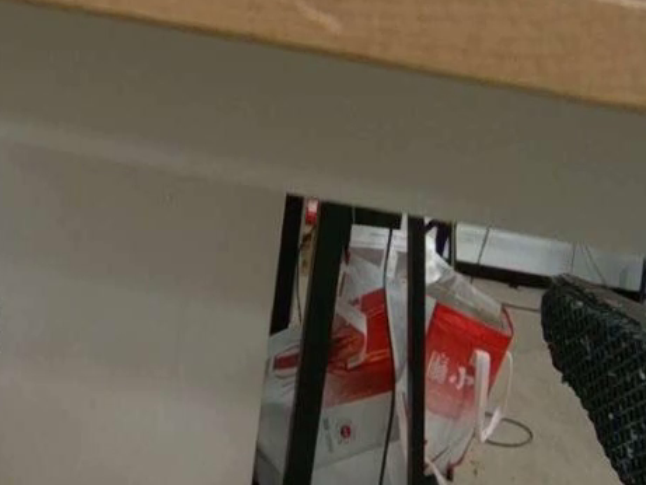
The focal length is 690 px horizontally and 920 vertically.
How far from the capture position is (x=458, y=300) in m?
1.390

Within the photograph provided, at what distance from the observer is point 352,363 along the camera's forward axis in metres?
1.198

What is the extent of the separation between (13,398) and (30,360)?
5.1 centimetres

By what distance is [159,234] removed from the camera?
89.0cm

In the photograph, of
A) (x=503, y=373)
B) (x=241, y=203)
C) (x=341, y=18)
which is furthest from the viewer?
(x=503, y=373)

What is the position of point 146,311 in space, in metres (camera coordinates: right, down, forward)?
(-0.240, 0.071, 0.908)

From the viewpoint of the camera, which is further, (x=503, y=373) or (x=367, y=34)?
(x=503, y=373)

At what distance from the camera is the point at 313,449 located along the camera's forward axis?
110.0cm

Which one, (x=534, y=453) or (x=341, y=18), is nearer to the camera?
(x=341, y=18)

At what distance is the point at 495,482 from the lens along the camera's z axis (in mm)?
1665

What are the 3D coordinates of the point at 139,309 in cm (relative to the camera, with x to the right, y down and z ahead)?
(-24.9, 6.8, 90.5)

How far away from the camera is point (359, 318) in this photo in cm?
126.6

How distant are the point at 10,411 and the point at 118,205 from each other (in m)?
0.276

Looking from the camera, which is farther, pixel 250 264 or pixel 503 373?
pixel 503 373

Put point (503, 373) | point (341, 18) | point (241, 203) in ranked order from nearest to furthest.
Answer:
point (341, 18) → point (241, 203) → point (503, 373)

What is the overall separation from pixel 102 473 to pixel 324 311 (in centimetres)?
37.3

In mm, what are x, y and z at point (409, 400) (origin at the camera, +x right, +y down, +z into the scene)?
(134, 189, 1125)

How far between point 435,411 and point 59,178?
0.785 m

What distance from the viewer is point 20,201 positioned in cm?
85.3

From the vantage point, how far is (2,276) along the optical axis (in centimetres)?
86.3

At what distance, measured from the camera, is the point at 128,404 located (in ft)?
3.048

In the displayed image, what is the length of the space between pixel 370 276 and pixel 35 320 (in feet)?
2.199

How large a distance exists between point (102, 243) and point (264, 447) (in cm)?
41.1
